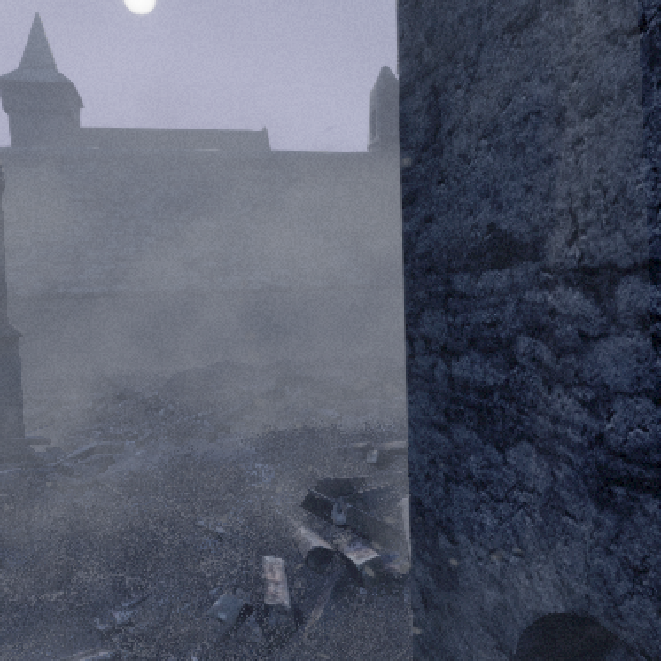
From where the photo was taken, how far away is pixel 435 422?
3006 mm

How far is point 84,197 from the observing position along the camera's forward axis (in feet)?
71.3

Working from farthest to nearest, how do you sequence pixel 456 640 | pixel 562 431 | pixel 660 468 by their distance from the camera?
pixel 456 640 > pixel 562 431 > pixel 660 468

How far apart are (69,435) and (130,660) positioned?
772 cm

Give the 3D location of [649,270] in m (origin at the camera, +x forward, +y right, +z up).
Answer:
(1.60, 0.88, 0.17)

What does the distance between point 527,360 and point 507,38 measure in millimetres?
1237

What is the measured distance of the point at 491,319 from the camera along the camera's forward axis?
7.88 ft

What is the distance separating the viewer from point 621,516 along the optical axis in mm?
1767

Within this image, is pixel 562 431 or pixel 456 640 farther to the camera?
pixel 456 640

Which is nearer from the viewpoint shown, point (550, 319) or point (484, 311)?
point (550, 319)

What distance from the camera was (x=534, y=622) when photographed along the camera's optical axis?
88.9 inches

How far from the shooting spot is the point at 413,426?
3.29m

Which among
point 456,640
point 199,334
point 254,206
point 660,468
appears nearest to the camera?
point 660,468

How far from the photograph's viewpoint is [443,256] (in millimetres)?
2791

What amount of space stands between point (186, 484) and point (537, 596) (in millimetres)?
6183

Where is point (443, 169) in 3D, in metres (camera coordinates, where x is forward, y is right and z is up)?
(2.74, 0.54, 0.79)

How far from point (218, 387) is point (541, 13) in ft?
42.0

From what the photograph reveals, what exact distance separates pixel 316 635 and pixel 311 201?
20.8 meters

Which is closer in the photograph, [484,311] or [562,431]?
[562,431]

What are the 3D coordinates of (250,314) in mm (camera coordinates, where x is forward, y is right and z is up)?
(19892, -2852, 603)

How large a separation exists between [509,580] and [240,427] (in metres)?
9.85

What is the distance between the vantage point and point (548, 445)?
82.2 inches

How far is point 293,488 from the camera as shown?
796 centimetres
